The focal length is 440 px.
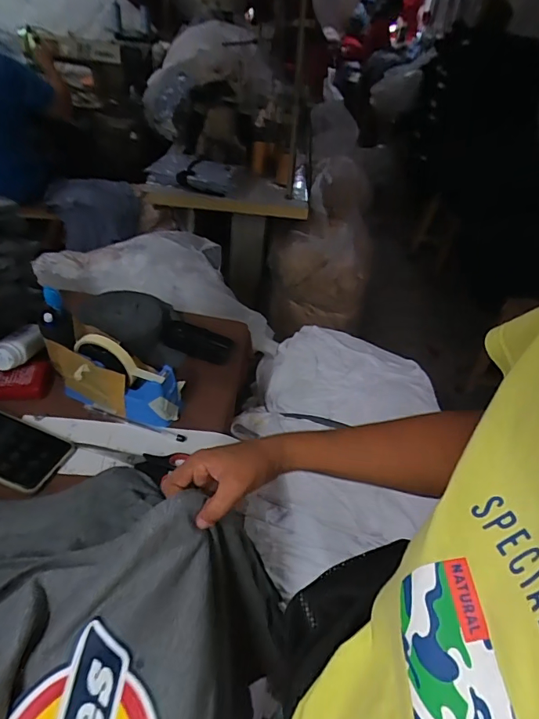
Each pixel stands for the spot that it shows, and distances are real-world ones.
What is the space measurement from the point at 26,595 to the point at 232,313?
627 millimetres

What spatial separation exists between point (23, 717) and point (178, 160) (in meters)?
1.403

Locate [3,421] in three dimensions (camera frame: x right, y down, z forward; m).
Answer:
(-0.337, 0.079, 0.556)

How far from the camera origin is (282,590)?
64.0 cm

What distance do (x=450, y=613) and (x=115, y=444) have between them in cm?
46.1

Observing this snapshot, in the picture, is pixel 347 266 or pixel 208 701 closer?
pixel 208 701

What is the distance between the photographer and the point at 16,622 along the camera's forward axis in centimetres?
37.0

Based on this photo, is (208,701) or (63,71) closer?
(208,701)

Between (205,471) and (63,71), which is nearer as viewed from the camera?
(205,471)

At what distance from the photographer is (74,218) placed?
169.5 centimetres

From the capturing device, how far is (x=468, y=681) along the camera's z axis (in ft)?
0.577

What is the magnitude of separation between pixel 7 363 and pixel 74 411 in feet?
0.342

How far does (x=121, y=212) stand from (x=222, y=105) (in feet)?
2.109

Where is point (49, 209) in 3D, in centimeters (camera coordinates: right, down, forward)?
(-82.3, -56.2, 164.6)

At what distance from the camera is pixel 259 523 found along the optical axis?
666mm

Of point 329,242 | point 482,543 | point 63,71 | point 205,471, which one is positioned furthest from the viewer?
point 63,71

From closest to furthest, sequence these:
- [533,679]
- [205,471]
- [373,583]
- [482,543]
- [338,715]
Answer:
[533,679] → [482,543] → [338,715] → [373,583] → [205,471]

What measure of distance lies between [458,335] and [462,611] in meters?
1.893

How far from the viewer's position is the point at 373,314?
1944mm

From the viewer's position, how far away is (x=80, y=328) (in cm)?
58.2

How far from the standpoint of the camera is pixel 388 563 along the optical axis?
0.384 m

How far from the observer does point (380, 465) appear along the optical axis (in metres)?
0.424

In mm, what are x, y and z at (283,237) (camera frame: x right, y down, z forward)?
(46, -387, 1396)
